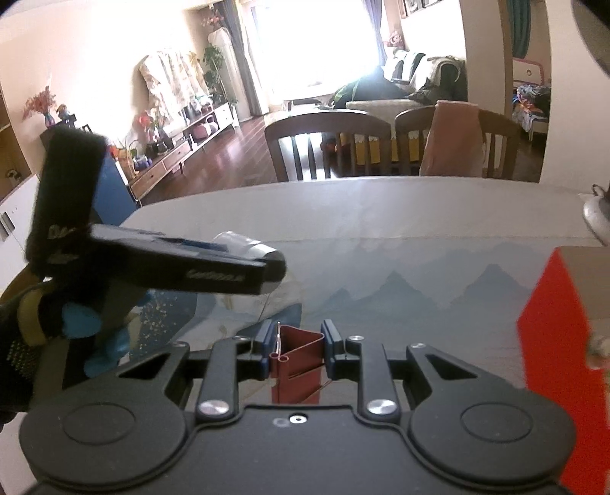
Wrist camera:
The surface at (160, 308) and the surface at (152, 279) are 27.3 centimetres apart.
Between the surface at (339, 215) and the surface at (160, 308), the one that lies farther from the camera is the surface at (339, 215).
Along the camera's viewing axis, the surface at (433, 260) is 32.7 centimetres out.
